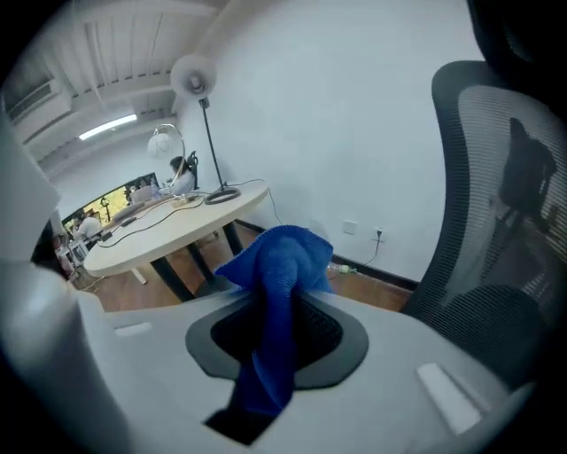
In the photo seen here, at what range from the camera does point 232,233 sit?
0.707 metres
